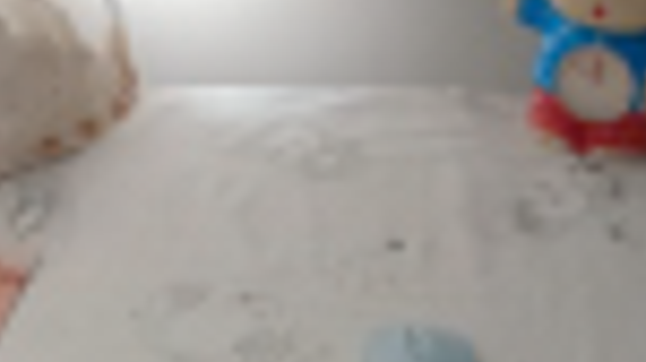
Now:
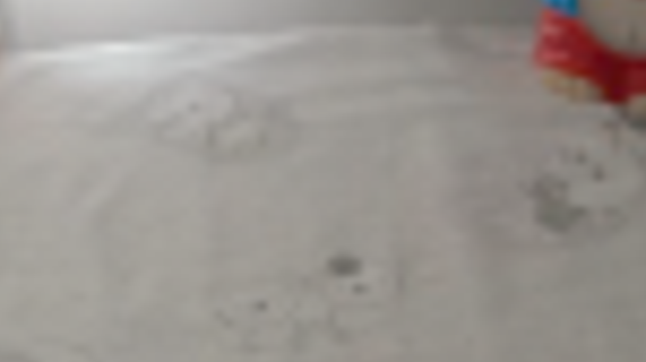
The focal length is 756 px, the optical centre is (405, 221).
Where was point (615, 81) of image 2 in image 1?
[579, 137]
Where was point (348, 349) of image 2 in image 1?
[396, 289]
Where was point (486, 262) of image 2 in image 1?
[479, 248]
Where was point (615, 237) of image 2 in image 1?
[561, 238]
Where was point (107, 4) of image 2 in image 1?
[205, 47]
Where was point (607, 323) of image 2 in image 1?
[546, 285]
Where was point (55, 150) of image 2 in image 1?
[201, 164]
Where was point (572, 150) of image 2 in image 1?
[543, 184]
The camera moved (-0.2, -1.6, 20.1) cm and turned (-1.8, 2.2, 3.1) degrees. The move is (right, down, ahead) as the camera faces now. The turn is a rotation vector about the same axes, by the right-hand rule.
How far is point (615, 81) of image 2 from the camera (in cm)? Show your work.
In image 1: (579, 137)
Lens distortion: too large to triangulate
Estimated depth: about 39.9 cm
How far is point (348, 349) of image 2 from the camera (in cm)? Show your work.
In image 1: (396, 289)
Lens distortion: small
Without the rotation = (396, 289) rotated by (1.8, -2.2, -3.1) degrees = (370, 266)
Shift in y = 266 - 349 = -83 px
Pixels from centre = 266 - 221 = 45 px
Depth = (focal length * move down - pixels from centre * move ahead) / shift = (756 * (-1.6) - 45 * 20.1) / (-83) = (-1209.6 - 904.5) / (-83) = -2114.1 / (-83) = 25.5 cm
